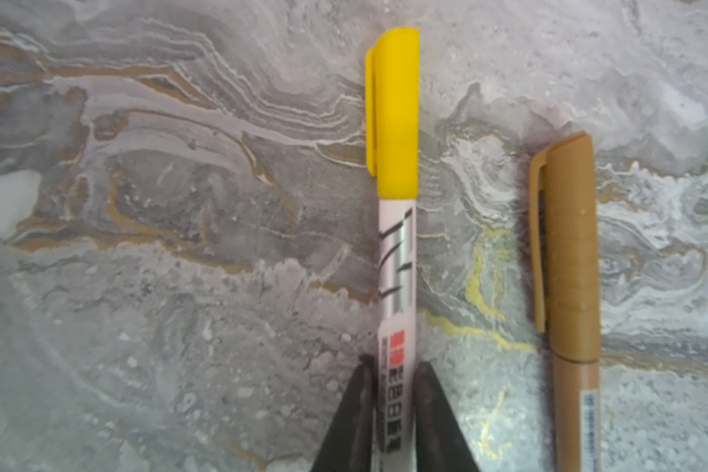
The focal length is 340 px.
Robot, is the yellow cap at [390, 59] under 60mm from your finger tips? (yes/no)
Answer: No.
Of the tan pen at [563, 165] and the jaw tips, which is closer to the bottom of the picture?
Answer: The jaw tips.
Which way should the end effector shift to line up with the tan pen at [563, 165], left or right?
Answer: right
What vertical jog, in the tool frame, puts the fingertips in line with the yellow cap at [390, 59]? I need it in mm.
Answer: up by 76
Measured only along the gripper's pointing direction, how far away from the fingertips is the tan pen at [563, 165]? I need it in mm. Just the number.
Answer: 22
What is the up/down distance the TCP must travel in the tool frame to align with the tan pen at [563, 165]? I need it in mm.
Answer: up by 52
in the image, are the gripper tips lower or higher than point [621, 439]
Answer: Higher.
